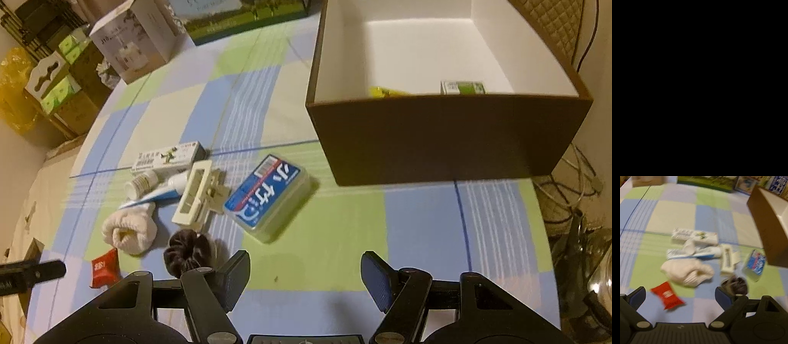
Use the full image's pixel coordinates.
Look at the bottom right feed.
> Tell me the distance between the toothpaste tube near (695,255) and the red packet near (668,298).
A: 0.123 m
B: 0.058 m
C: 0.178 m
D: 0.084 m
A
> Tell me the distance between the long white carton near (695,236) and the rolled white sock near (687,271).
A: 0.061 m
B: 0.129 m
B
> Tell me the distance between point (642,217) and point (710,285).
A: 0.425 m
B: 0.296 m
B
